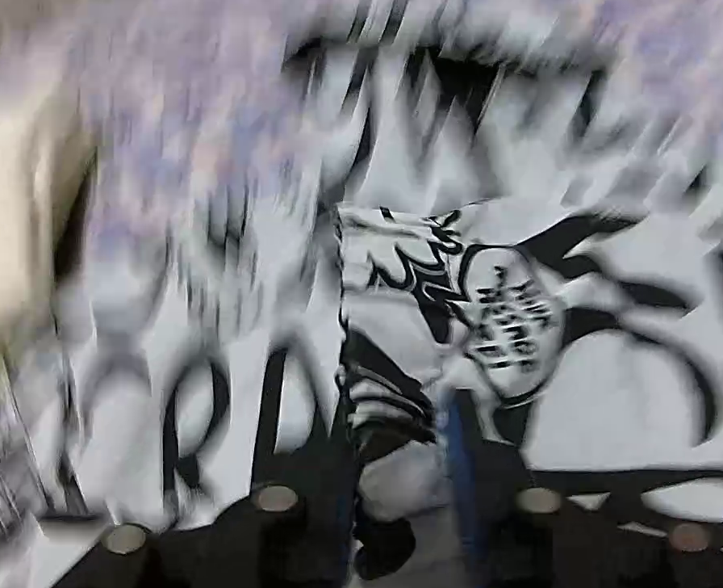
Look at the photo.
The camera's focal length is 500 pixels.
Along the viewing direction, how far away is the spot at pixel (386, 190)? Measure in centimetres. 29.2
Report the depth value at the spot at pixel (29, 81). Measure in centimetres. 66.9
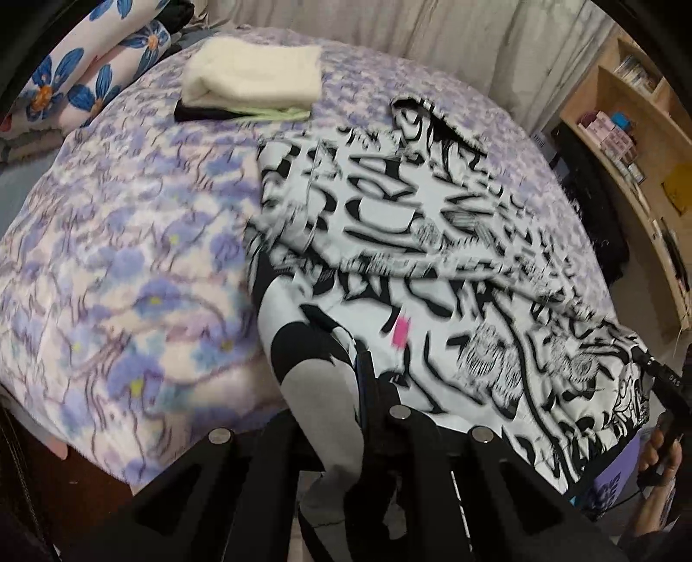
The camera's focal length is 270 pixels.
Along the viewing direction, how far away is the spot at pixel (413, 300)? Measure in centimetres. 29.1
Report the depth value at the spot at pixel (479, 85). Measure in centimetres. 101.7
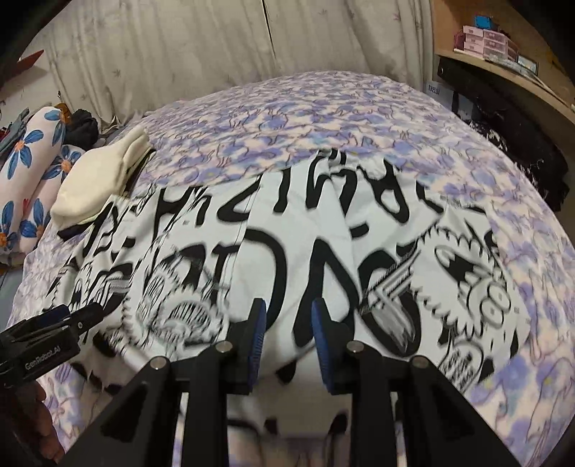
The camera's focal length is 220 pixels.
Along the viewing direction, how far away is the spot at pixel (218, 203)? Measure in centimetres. 23.5
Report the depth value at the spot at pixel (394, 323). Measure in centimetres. 15.2
